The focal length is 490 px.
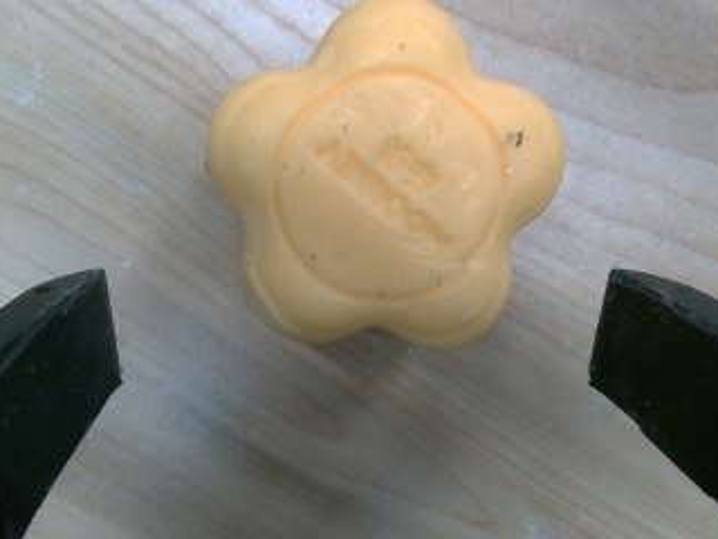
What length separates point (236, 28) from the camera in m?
0.107

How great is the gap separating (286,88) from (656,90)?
0.088m

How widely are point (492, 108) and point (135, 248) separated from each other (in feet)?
0.275

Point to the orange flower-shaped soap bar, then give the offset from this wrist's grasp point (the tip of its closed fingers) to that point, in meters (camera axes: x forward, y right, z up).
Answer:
(384, 174), offset (-0.033, 0.003, 0.022)

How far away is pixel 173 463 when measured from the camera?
0.400 feet

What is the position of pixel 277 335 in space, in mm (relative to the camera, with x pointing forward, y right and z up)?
(118, -20, -16)

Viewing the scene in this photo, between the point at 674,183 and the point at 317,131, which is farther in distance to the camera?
the point at 674,183

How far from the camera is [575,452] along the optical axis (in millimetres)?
129

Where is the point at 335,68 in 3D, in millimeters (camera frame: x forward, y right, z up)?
(80, -4, 33)

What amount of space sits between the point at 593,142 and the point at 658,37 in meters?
0.026

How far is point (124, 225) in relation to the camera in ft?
0.365

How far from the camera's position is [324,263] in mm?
82

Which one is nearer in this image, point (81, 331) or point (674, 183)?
point (81, 331)

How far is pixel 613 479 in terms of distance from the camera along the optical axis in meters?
0.131

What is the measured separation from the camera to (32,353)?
0.203 feet

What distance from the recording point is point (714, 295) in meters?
0.124

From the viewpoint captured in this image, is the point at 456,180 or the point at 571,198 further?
the point at 571,198
